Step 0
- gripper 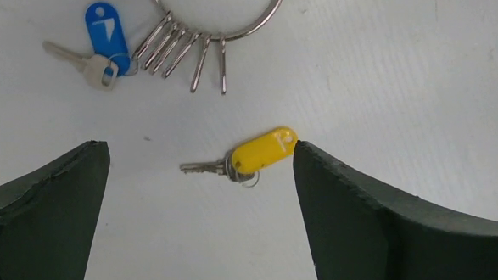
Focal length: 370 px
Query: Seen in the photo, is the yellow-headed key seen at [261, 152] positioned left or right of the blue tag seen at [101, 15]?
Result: right
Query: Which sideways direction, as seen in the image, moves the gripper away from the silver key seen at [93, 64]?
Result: right
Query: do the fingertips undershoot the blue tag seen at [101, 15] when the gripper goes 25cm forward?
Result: no
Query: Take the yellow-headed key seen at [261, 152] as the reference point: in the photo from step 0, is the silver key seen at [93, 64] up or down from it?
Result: up
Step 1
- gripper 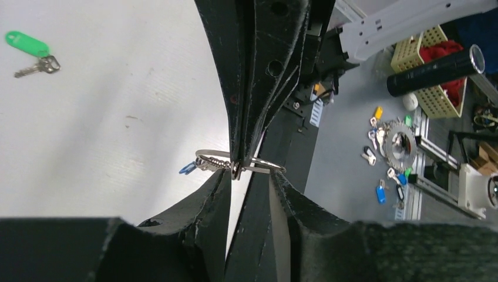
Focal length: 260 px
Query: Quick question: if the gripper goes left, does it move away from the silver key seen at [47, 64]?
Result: no
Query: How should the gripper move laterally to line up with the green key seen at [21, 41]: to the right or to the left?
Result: left
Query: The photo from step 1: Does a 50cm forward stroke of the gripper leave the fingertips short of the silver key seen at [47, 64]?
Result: no
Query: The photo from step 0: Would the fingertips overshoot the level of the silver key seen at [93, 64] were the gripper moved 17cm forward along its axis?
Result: yes
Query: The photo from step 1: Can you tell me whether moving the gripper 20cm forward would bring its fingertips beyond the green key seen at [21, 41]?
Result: no
